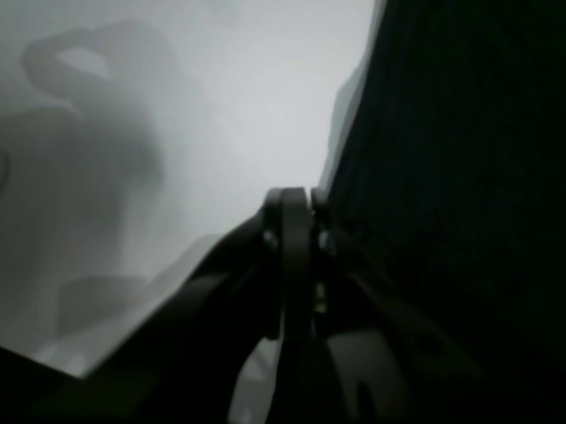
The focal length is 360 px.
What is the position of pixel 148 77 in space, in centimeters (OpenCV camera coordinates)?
(-8.0, -8.0, 21.4)

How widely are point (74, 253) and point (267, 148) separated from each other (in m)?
0.13

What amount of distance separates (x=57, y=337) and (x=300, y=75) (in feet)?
0.70

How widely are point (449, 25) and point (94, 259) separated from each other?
243 mm

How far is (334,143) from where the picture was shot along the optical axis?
198mm

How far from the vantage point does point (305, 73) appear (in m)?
0.20

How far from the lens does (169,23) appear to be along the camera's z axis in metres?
0.21

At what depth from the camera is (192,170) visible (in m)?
0.21

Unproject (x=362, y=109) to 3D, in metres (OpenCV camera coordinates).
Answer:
(0.044, -0.057, 0.196)

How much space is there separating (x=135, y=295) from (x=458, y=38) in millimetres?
232

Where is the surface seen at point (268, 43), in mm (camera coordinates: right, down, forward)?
(-8, -98, 207)

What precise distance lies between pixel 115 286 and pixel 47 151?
3.67 inches

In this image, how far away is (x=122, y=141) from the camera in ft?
0.70

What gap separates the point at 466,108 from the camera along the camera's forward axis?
18.2 cm

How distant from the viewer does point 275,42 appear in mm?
207

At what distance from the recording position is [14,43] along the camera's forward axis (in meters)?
0.22

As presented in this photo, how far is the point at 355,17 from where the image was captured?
0.20 meters

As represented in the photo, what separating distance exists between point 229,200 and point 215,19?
0.354 feet
